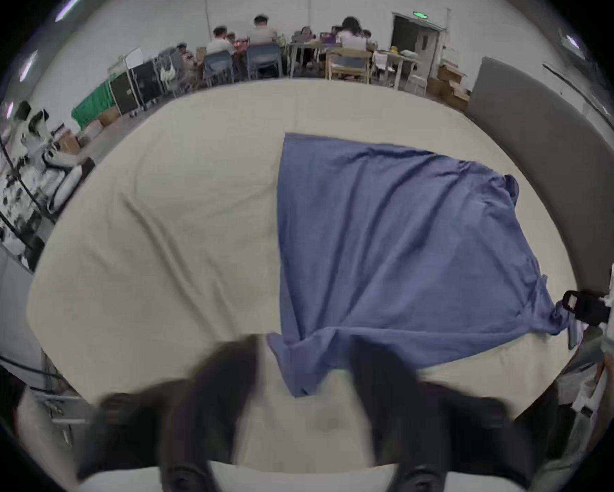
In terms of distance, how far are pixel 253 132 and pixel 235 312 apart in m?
0.428

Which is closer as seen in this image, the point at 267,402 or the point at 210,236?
the point at 267,402

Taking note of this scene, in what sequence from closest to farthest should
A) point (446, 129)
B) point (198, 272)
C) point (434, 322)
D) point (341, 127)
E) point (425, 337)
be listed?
1. point (425, 337)
2. point (434, 322)
3. point (198, 272)
4. point (341, 127)
5. point (446, 129)

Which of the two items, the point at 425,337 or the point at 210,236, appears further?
the point at 210,236

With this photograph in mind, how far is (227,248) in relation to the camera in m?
0.251

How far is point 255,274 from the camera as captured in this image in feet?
0.771

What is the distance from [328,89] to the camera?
69.4 centimetres

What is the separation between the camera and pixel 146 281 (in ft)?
0.715

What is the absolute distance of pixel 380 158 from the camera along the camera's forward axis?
36.0 cm

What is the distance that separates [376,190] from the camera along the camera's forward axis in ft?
1.017

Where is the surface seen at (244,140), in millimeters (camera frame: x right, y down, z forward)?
(-147, -249, 407)

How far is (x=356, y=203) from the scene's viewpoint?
0.964 feet

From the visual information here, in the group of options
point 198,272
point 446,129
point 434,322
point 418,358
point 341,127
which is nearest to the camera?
point 418,358

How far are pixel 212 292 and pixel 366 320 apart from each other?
184 mm

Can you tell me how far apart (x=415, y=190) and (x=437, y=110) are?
0.831m

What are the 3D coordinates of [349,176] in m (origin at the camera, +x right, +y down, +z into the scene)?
(0.075, -0.122, 0.327)

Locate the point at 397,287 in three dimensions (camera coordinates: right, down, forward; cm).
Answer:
(10.8, 4.8, 21.5)

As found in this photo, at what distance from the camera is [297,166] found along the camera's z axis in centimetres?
34.2

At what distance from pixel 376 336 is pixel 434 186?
1.084ft

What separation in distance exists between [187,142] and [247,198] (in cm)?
34.4

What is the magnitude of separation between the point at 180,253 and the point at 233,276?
9.6 cm

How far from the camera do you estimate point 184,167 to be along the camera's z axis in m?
0.361
